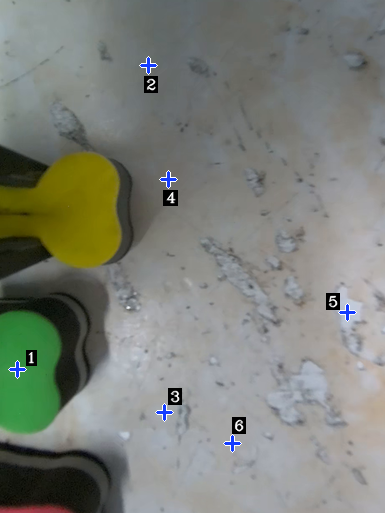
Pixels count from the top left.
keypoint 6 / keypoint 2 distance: 14.2 centimeters
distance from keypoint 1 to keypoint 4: 7.5 centimeters
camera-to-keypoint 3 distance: 11.4 centimeters
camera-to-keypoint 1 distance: 9.5 centimeters
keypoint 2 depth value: 9.5 centimeters
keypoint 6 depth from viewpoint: 11.2 centimeters
